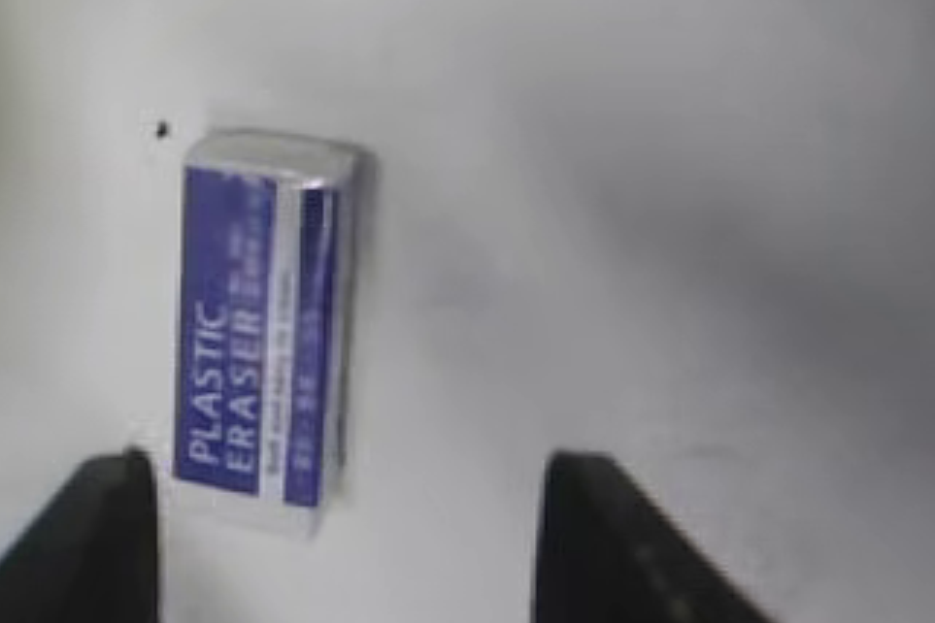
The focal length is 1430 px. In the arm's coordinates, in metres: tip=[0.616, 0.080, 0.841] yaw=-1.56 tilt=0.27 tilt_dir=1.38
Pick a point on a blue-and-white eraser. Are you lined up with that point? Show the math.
Blue-and-white eraser: pixel (266, 243)
Where the gripper would land: (475, 255)
Error right in the image ≈ -0.026 m
Error up in the image ≈ 0.002 m
Image right, in the arm's axes = (cos(yaw), sin(yaw)) = (cos(-1.56), sin(-1.56)) = (0.011, -1.000)
Image up, in the arm's axes = (-sin(yaw), cos(yaw)) = (1.000, 0.011)
Move = error right * image right + error up * image up = -0.026 * (0.011, -1.000) + 0.002 * (1.000, 0.011) = (0.002, 0.026) m
New position = tip + move = (0.616, 0.080) + (0.002, 0.026) = (0.618, 0.106) m
Distance to move = sqrt(0.002^2 + 0.026^2) = 0.026 m
Lined up (within 0.02 m)? 0.026 >= 0.02, so no
